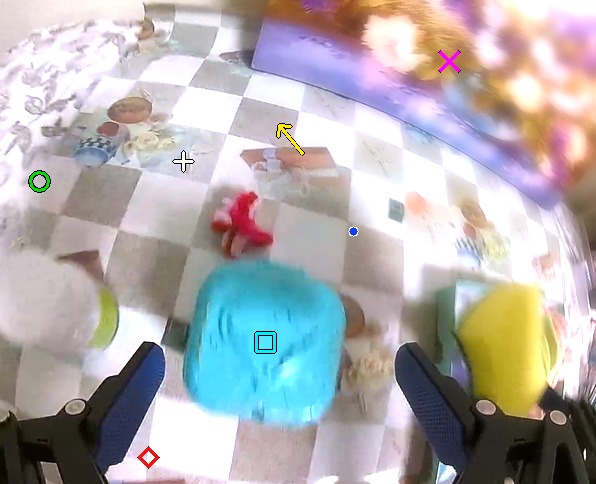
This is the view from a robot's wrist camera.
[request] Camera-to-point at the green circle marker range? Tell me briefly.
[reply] 8 inches, roughly.
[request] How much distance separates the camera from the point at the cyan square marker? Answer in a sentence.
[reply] The point at the cyan square marker sits about 5 inches away.
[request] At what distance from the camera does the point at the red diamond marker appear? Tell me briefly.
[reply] 6 inches from the camera.
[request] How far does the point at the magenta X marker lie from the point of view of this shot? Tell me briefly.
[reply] Approximately 11 inches.
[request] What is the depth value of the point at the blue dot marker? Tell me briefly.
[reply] About 11 inches from the camera.
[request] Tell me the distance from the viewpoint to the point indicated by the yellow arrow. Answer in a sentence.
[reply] I'd say 12 inches.
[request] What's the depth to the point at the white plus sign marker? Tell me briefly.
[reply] 10 inches or so.
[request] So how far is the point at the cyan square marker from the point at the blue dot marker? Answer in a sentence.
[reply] I get 7 inches.
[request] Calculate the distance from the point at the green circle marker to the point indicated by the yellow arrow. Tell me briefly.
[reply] Looks like 10 inches.
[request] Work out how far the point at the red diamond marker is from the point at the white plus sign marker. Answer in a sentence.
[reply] That's roughly 10 inches.
